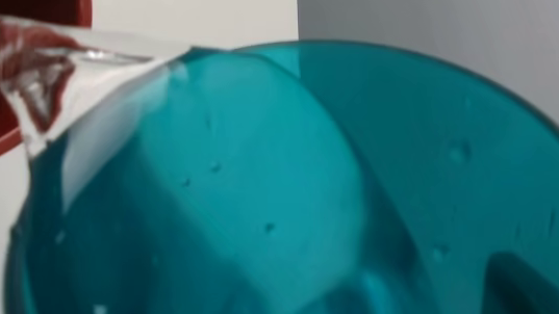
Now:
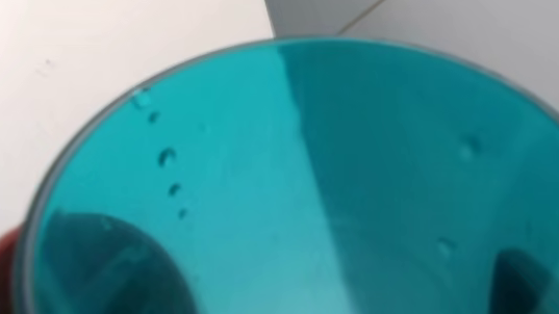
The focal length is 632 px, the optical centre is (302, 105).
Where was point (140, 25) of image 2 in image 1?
out of view
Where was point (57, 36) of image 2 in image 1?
out of view
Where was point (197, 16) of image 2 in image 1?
out of view
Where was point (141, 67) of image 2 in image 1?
out of view
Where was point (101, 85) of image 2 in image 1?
out of view
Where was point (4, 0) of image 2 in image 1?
out of view
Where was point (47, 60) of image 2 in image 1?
out of view
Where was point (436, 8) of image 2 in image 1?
out of view
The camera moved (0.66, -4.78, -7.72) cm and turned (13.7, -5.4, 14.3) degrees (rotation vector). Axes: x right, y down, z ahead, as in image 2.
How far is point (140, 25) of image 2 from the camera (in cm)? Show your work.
In image 1: out of view, so can't triangulate
Depth: about 38.4 cm
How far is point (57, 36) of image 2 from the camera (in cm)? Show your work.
In image 1: out of view, so can't triangulate
Depth: about 34.3 cm
